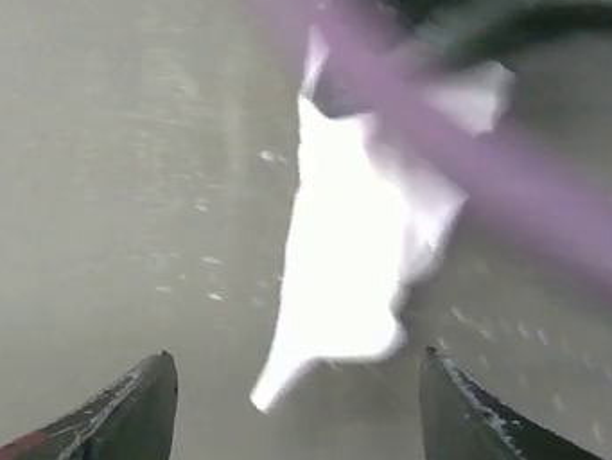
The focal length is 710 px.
From this vantage point, how far off is the spot at (374, 311)? Say it as you would aloud.
two hundred twenty-nine millimetres
From where this photo was taken, how far away is the spot at (277, 60)? Say it as you would aloud.
two hundred forty-nine millimetres
I'd like the distance from the camera to the spot at (108, 72). Say it as you would aloud.
two hundred fifty-two millimetres
Let me know the depth of the spot at (469, 446). Say it as you would aloud.
one hundred three millimetres
Can you tell me which is farther away, the spot at (56, 435) or the spot at (302, 96)?
the spot at (302, 96)
What's the distance to the spot at (149, 133) from the camera position? Say it as you would aloud.
two hundred fifty-one millimetres
what is distance between the spot at (56, 435) and the spot at (302, 96)
Say it as you would aloud.
one hundred seventy-two millimetres
For the log: distance between the spot at (374, 311) and the spot at (277, 60)? Say it as you would aloud.
ninety-three millimetres
